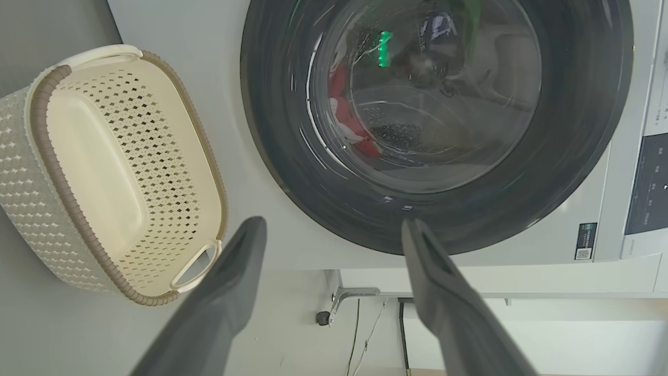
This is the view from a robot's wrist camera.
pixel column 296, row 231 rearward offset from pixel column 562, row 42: 21 centimetres
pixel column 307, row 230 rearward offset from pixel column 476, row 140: 12 centimetres
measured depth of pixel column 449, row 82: 44 centimetres
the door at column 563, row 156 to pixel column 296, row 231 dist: 39 centimetres
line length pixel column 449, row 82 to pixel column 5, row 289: 56 centimetres
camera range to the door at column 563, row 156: 39 centimetres
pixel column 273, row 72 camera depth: 40 centimetres
